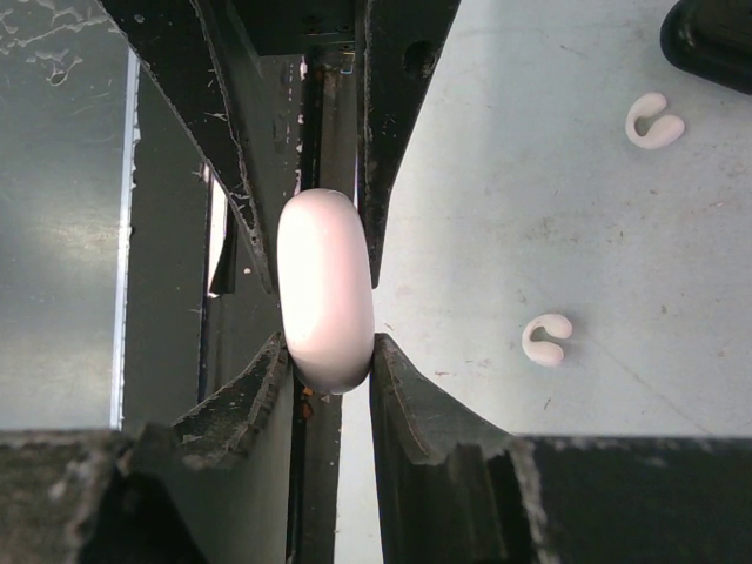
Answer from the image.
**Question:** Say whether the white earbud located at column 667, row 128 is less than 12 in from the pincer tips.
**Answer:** yes

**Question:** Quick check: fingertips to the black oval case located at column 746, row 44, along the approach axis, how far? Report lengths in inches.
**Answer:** 5.8 in

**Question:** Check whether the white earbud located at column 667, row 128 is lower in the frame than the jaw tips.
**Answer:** no

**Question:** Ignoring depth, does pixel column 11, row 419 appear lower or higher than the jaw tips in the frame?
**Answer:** lower

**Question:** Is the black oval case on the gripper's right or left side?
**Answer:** right

